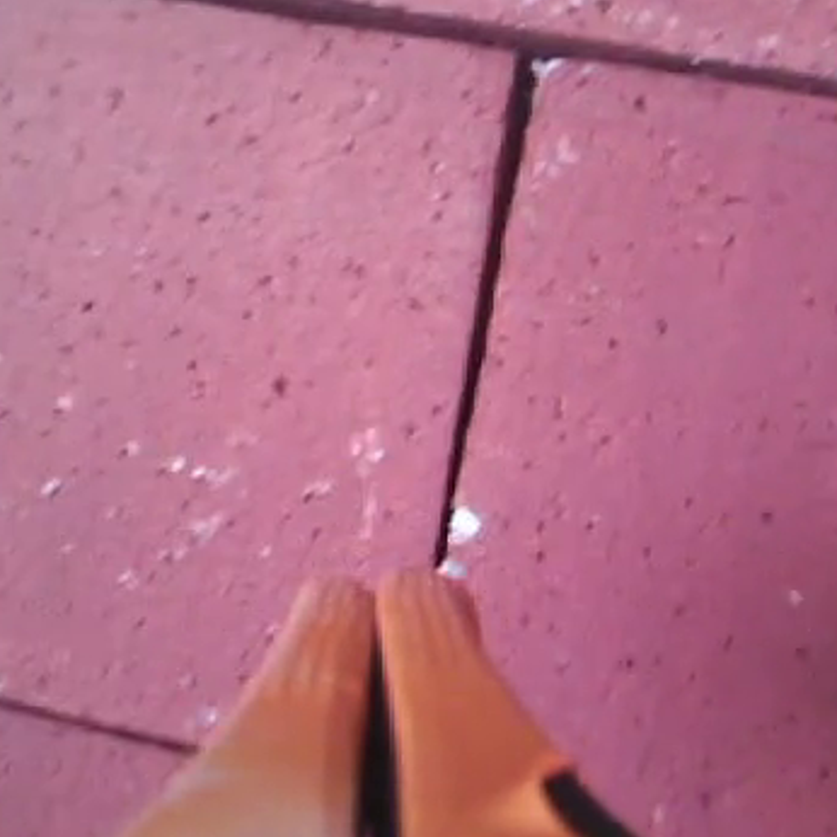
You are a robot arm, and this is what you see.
The separation between the fingertips and the brick at column 811, row 487 measures 84 mm.
